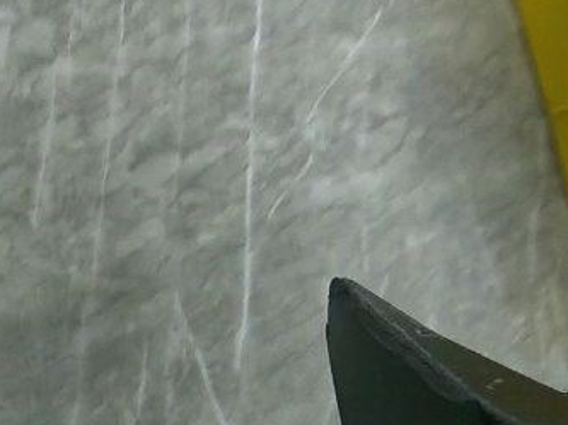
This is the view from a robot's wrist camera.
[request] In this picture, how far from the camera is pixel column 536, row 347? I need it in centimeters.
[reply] approximately 45.1 centimeters
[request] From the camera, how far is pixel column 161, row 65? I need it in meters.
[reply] approximately 0.316 meters
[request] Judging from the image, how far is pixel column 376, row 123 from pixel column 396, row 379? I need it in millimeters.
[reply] approximately 297 millimeters
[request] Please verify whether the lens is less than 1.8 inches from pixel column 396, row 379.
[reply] no
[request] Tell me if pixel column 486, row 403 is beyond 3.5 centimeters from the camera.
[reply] yes
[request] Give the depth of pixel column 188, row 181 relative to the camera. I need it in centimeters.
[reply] approximately 31.8 centimeters
